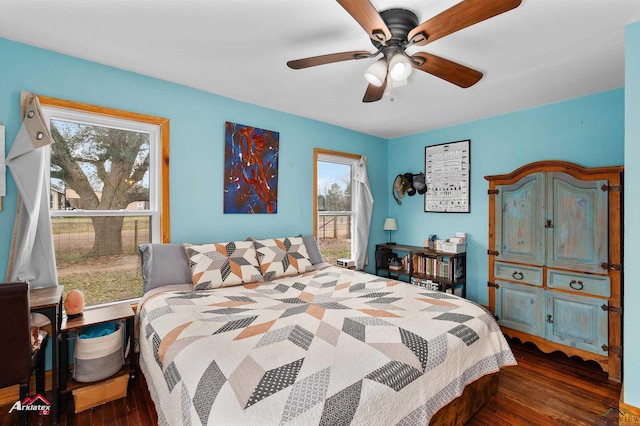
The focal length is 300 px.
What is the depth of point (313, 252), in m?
3.324
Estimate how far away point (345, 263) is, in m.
3.836
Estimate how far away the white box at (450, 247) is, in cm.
365.6
